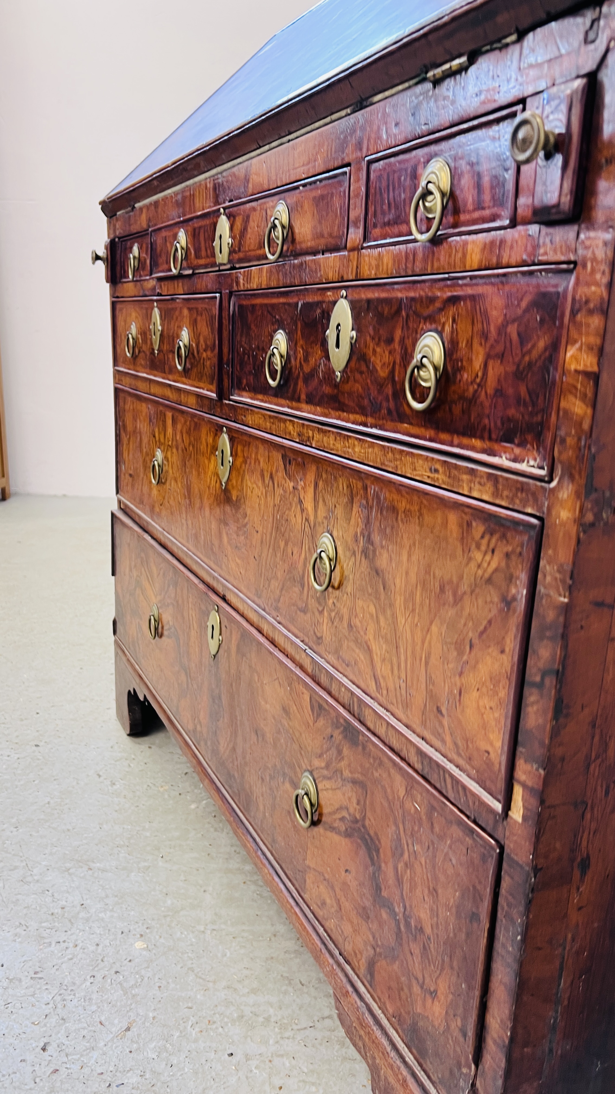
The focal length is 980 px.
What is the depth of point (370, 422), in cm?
79.9
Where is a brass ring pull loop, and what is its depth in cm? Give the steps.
Pixel: (431, 198)
Edges: (420, 242), (441, 158)
Span in the image = sqrt((441 - 420)^2 + (242 - 158)^2) = 87 px
Physical span: about 6.1 cm
Distance = focal length * physical span / span in the image = 980 * 6.1 / 87 = 68.7 cm
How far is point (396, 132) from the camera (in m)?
0.73
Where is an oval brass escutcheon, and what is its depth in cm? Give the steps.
Pixel: (340, 335)
Edges: (337, 380), (344, 290)
Span in the image = sqrt((344 - 337)^2 + (380 - 290)^2) = 90 px
Physical span: about 7.5 cm
Distance = focal length * physical span / span in the image = 980 * 7.5 / 90 = 81.7 cm
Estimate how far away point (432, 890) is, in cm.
77.3
